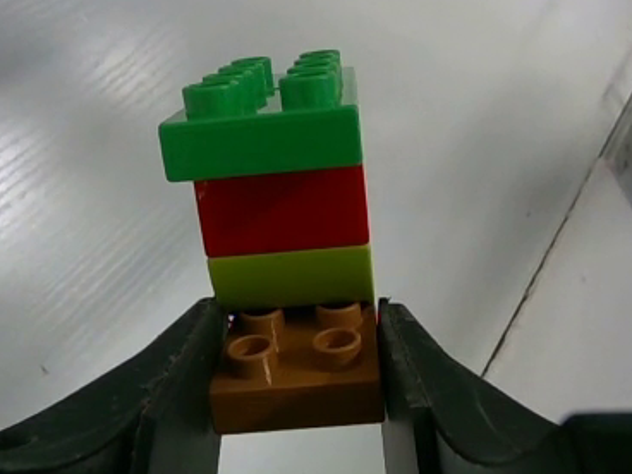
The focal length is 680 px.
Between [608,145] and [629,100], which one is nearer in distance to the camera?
[608,145]

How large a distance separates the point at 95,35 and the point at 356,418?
26.3 centimetres

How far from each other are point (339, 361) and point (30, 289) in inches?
8.07

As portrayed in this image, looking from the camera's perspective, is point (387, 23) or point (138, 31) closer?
point (138, 31)

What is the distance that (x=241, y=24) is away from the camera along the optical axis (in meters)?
0.38

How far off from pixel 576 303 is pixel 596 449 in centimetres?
53.6

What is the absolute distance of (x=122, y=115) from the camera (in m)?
0.32

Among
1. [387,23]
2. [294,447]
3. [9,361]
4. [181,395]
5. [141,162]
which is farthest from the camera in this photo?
[387,23]

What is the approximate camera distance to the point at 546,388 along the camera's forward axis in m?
0.49

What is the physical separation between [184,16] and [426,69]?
18.8 cm

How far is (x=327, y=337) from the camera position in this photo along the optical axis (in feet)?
0.42

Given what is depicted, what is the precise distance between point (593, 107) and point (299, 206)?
57.0 centimetres

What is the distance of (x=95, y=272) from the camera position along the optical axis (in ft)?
0.99

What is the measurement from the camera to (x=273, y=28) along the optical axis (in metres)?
0.39

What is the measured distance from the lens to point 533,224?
20.47 inches

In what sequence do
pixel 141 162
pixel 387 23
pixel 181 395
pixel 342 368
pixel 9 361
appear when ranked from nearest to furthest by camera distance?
pixel 181 395, pixel 342 368, pixel 9 361, pixel 141 162, pixel 387 23

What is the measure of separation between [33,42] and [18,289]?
0.11m

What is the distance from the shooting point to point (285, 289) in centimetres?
13.2

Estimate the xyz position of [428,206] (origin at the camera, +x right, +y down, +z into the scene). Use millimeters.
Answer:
(75, -20, 448)

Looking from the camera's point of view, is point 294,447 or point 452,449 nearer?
point 452,449

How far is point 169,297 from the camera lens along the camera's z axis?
0.32 metres

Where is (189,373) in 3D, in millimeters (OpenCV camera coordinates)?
(-20, 21, 106)

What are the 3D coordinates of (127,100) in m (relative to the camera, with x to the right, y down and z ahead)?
(-0.091, -0.066, 0.327)
